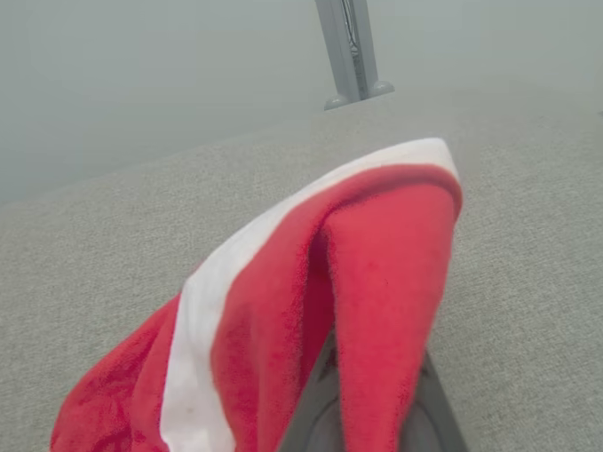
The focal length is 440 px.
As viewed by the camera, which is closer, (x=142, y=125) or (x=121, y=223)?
(x=121, y=223)

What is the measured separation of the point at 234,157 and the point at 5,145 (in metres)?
0.45

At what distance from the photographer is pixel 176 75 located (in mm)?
596

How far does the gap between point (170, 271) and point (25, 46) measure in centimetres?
44.9

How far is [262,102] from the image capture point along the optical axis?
63.8 centimetres

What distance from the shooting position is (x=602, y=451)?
5.19 inches

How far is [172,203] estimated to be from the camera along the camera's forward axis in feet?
1.01

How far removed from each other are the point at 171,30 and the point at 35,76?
173 millimetres

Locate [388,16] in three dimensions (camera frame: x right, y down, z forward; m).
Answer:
(0.117, -0.282, 0.582)

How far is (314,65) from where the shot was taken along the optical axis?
614 millimetres

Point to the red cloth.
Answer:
(259, 334)

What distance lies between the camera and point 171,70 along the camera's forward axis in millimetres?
591

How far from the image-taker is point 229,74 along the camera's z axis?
1.987 ft

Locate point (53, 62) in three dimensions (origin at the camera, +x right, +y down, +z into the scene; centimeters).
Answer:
(-29.3, -19.5, 56.7)

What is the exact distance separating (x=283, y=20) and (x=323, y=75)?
0.09 meters

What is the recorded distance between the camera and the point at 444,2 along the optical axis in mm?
574

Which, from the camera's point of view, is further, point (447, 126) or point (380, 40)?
point (380, 40)
